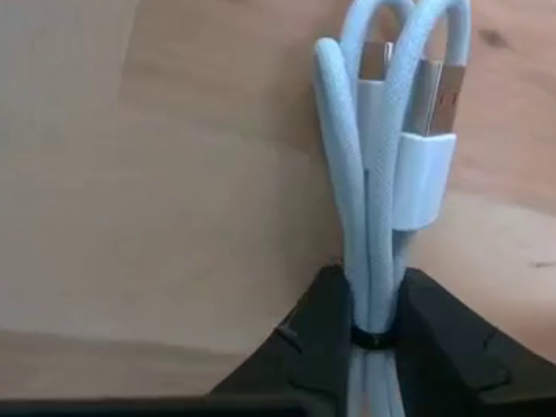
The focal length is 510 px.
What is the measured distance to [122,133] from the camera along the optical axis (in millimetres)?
94

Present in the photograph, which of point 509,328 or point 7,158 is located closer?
point 7,158

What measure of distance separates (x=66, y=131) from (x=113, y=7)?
0.023m

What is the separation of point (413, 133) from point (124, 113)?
0.172 ft

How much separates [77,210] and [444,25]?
7.9 cm

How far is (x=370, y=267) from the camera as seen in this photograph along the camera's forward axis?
0.088 m

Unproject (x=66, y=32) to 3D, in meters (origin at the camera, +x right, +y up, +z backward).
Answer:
(-0.035, 0.029, -0.089)

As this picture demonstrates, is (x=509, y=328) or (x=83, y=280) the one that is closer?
(x=83, y=280)

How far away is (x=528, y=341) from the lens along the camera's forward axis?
0.125 meters

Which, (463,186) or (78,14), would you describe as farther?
(463,186)

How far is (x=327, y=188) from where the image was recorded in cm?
10.2

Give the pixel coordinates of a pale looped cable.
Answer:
(380, 164)

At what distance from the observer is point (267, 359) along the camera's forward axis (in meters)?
0.068

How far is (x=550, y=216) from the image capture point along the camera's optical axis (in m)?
0.117

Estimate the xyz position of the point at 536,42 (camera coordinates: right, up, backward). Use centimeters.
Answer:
(5.7, 3.6, -10.6)

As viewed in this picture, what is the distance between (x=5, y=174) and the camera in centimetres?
9.2

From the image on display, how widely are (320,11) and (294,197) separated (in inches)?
1.41

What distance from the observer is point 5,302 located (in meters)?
0.098
